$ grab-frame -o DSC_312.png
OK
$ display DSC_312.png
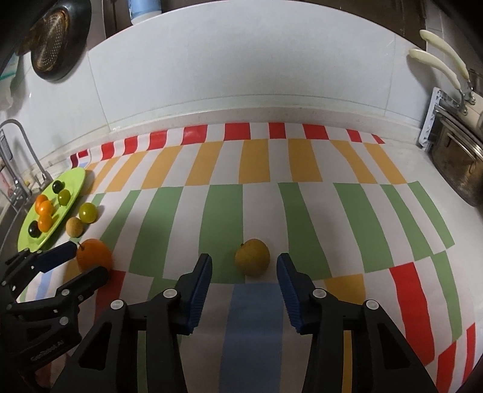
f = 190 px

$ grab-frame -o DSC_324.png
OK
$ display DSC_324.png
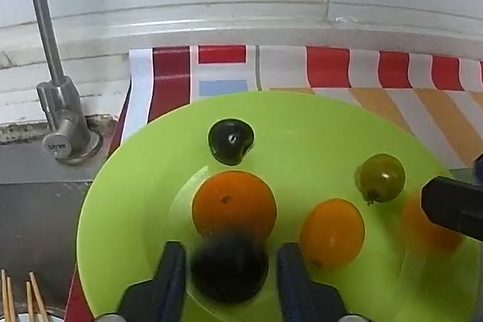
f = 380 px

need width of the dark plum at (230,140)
1.0 inches
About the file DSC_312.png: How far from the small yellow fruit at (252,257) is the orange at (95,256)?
5.3 inches
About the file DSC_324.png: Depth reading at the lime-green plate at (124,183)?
8.3 inches
